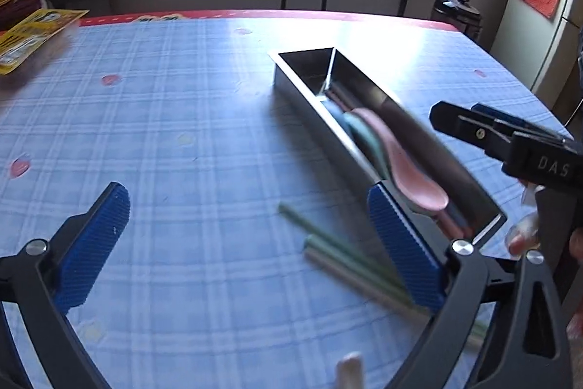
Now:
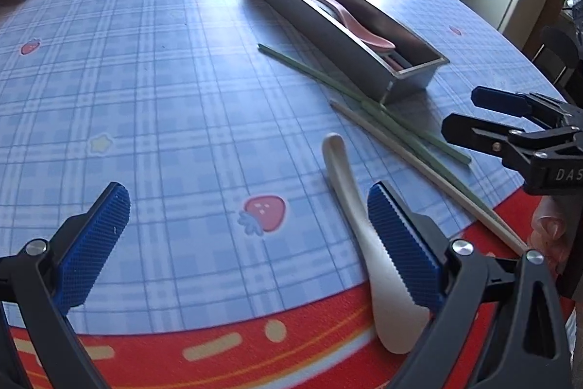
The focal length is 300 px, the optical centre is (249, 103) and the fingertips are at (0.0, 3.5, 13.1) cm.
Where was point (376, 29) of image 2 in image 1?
[426, 165]
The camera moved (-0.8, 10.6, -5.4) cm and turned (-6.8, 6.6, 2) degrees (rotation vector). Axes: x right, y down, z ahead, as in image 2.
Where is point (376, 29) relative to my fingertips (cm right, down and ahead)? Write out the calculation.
Match in image 1: (426, 165)
Lens distortion: too large to triangulate
Depth by eye: about 32.0 cm
Right of the camera: about 14.9 cm
Down from the camera: about -8.5 cm
From the fingertips = (right, down, depth) - fingertips = (14.9, -8.5, 32.0) - (0.0, 3.5, 13.1) = (14.9, -12.0, 18.9) cm
Between the fingers? no
